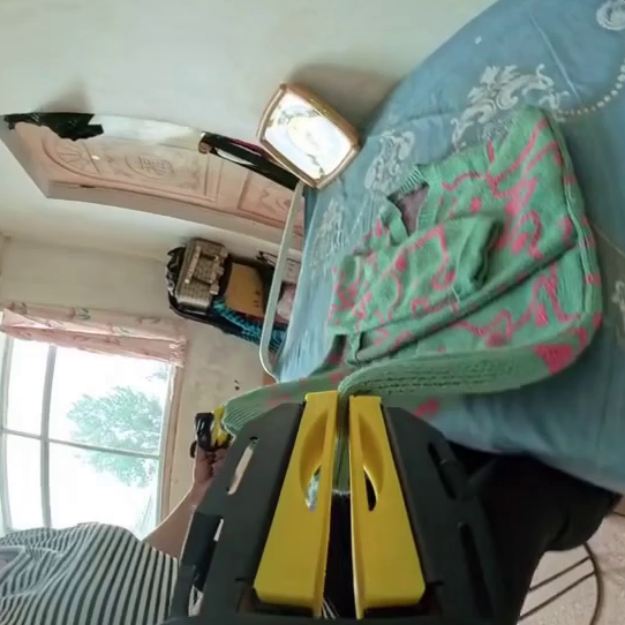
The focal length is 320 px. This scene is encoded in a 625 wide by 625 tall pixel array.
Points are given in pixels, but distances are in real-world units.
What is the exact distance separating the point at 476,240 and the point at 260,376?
11.929 ft

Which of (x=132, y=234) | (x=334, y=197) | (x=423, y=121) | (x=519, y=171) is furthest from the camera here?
(x=132, y=234)

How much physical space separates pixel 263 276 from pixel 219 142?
1745 mm

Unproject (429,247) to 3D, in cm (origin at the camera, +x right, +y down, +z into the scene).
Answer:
(20.6, -12.4, 56.5)

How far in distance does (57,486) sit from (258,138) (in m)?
4.626

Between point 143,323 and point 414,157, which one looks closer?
point 414,157

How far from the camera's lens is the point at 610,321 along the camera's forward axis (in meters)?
0.270

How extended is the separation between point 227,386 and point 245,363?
1.158 ft

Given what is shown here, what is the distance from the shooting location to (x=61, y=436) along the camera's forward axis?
3299 millimetres

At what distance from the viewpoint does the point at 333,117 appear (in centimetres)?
120.6

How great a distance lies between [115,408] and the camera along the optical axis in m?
3.544

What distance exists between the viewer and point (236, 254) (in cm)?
329.2

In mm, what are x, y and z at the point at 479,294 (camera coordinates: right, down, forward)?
(230, -35, 420)

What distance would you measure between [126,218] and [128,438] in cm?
262.2

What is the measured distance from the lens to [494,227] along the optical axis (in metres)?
0.435

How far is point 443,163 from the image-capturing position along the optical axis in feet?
2.125

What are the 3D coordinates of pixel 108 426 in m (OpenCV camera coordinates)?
(-2.630, 1.265, 3.492)

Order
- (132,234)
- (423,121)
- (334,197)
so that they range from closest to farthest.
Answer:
(423,121), (334,197), (132,234)

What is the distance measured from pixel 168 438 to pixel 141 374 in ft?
2.846

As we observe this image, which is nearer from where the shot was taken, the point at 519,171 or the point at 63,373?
the point at 519,171

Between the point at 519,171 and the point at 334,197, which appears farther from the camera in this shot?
the point at 334,197

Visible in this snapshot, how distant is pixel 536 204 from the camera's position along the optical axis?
1.208 feet

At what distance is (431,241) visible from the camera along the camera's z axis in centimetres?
56.5
